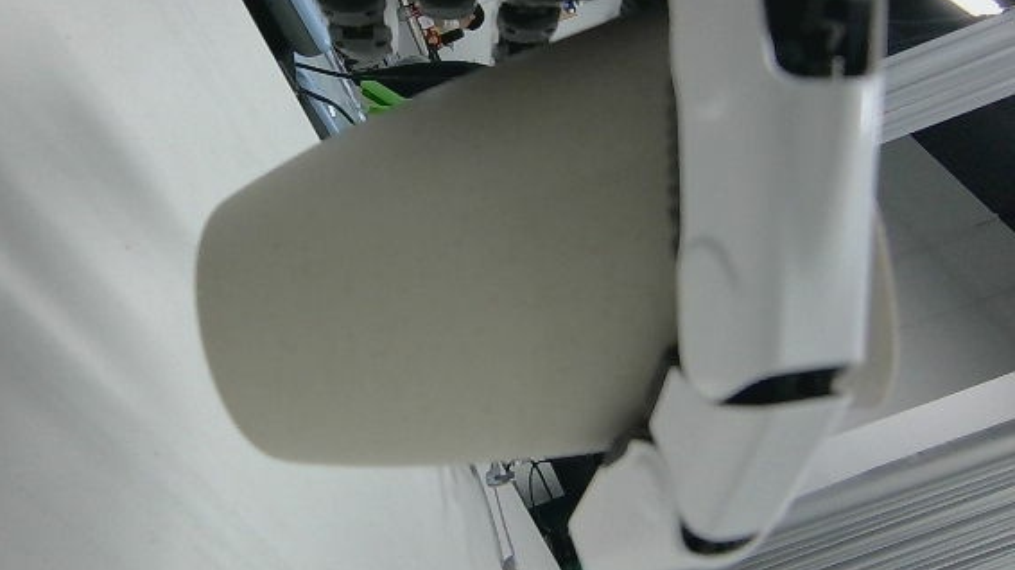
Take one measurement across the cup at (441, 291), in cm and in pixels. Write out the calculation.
Actual size ≈ 5.6 cm
Opposite edges: (424, 93), (457, 461)
Size in pixels = √((457 − 424)² + (461 − 93)²) = 369 px
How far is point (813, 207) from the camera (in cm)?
7.6
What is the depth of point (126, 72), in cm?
33.6
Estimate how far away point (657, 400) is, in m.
0.10
